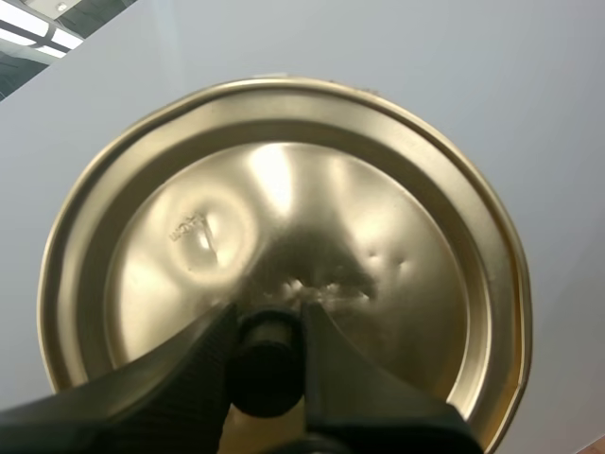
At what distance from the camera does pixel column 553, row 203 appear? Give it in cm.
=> 40.5
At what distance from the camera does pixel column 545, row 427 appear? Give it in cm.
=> 52.2
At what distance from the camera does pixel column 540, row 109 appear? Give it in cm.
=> 36.6
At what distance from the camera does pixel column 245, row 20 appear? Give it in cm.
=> 33.6
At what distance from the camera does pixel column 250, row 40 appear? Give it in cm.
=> 34.0
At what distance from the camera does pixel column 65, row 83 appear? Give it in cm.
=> 35.9
